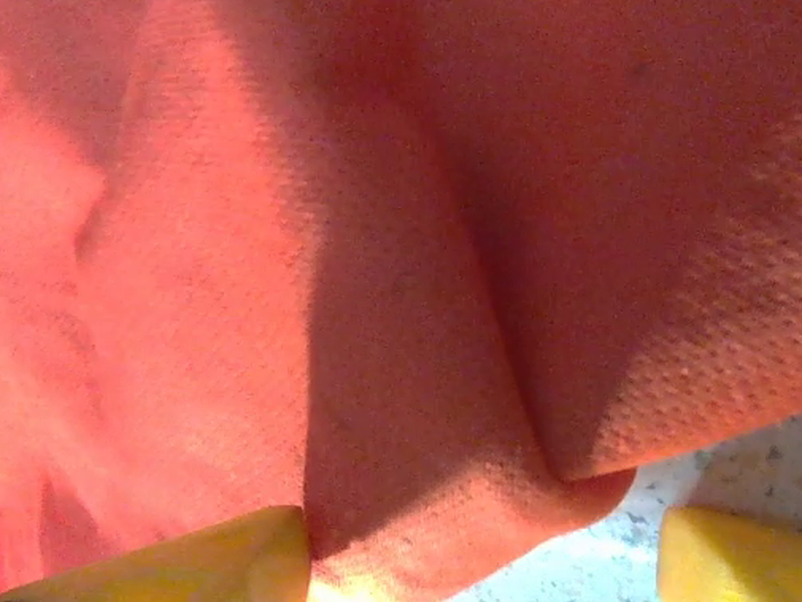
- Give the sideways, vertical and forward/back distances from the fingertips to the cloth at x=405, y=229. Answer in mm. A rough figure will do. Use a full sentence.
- The cloth is 11 mm to the left, 43 mm up and 15 mm forward.
